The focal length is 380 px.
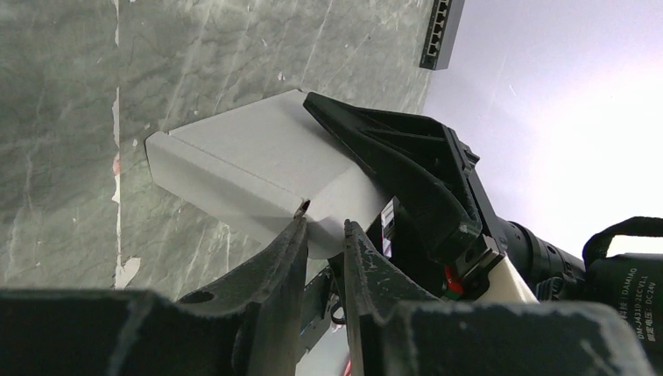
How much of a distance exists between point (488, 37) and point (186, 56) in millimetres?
626

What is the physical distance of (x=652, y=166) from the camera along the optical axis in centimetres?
59.4

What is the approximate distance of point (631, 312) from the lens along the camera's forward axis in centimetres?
15.5

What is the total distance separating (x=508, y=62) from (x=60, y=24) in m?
0.684

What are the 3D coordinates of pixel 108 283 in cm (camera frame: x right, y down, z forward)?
(-10.4, 4.5, 17.9)

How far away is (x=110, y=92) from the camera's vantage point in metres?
0.150

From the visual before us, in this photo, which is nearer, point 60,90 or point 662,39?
point 60,90

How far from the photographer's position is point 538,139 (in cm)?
66.3

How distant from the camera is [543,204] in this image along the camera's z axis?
2.248 ft

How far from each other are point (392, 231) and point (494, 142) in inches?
22.19

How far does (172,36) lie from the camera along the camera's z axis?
167mm

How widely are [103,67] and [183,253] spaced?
0.371ft

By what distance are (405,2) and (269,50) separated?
0.258 m

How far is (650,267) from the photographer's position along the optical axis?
0.161m

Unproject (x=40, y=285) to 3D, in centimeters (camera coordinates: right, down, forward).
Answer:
(-11.4, 3.8, 15.0)

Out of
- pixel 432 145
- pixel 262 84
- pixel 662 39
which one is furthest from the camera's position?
pixel 662 39

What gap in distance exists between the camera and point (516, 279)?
158 mm

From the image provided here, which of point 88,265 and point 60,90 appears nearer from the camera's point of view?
point 60,90

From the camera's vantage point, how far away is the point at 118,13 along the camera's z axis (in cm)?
14.3

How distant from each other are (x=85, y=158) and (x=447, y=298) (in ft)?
0.547

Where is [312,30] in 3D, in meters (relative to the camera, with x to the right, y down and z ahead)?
(-0.013, -0.112, 0.266)

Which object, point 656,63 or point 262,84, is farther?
point 656,63

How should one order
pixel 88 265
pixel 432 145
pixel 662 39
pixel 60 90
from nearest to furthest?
pixel 60 90 → pixel 88 265 → pixel 432 145 → pixel 662 39
